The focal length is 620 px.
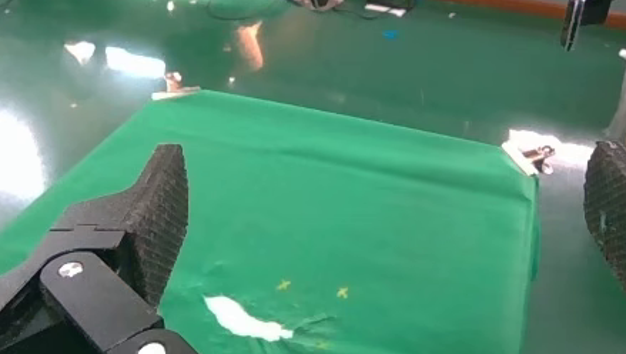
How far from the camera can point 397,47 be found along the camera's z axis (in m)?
2.614

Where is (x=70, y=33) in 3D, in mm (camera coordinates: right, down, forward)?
(-1047, -625, 2707)

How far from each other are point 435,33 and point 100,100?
4.716ft

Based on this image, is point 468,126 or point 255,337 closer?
point 255,337

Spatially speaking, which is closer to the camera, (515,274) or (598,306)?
(515,274)

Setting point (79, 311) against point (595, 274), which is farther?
point (595, 274)

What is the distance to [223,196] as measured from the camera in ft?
2.446

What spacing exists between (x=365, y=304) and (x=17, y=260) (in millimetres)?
365

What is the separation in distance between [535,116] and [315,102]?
2.587 feet

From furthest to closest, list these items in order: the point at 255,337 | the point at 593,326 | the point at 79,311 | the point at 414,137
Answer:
1. the point at 593,326
2. the point at 414,137
3. the point at 255,337
4. the point at 79,311

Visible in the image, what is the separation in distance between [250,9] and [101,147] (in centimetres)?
221.8

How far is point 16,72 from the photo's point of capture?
2.440 metres

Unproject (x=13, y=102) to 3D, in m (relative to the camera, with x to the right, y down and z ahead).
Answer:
(-1.066, -0.271, 2.259)

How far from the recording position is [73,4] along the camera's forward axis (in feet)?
9.752

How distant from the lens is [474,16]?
2874 millimetres

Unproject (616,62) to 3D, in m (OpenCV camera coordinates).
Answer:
(1.269, -0.478, 2.486)

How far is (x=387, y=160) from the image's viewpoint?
2.621 ft

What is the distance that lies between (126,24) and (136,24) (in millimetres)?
44

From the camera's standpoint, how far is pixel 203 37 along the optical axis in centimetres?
267.9

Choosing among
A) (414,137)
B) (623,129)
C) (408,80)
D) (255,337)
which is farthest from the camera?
(408,80)

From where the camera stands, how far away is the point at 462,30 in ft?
8.979

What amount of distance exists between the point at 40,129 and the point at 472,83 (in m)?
1.556

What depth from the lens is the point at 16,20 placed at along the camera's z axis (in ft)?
9.223
